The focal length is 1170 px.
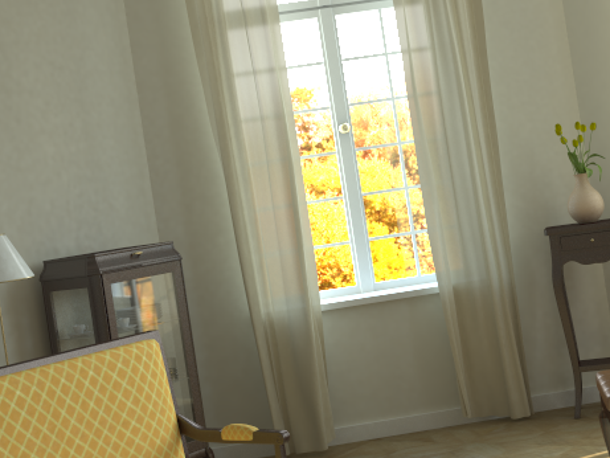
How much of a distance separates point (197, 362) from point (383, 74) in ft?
7.12

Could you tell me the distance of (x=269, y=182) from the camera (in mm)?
6960

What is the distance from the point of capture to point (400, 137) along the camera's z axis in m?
7.53

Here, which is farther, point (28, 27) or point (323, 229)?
point (323, 229)

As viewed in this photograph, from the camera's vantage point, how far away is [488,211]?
7.08 metres

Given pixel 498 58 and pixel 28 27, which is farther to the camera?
pixel 498 58

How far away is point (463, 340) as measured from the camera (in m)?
7.19

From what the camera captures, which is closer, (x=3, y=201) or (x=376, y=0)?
(x=3, y=201)

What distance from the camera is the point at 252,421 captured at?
7144mm

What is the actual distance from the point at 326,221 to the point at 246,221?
0.69 metres

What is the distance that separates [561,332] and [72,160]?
3.16 metres

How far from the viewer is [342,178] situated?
7.49 m

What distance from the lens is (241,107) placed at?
22.9 feet

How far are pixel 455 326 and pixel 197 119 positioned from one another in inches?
78.6

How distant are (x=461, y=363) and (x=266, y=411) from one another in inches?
47.6

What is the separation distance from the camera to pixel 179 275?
6.42 m

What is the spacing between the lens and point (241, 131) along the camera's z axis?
6.98m

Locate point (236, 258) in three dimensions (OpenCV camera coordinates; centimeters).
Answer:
(-42, 18, 713)

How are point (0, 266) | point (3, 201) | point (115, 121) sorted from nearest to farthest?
point (0, 266) → point (3, 201) → point (115, 121)

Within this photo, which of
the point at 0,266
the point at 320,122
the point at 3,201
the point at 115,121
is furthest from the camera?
the point at 320,122

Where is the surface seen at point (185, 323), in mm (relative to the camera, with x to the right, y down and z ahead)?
(-653, 517, 6426)

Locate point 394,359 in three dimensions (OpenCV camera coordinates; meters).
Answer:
(0.55, 0.80, 7.22)

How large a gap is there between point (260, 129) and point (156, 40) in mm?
842
